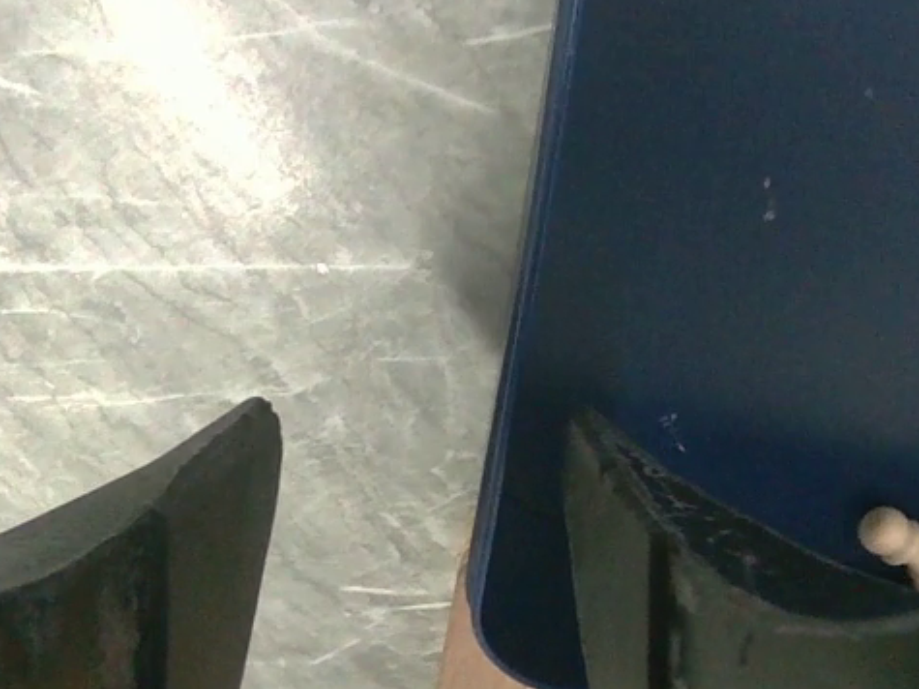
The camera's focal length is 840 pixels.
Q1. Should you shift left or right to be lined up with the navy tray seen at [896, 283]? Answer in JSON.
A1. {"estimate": "right"}

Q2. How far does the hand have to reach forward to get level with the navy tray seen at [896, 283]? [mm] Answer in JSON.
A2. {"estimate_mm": 38}

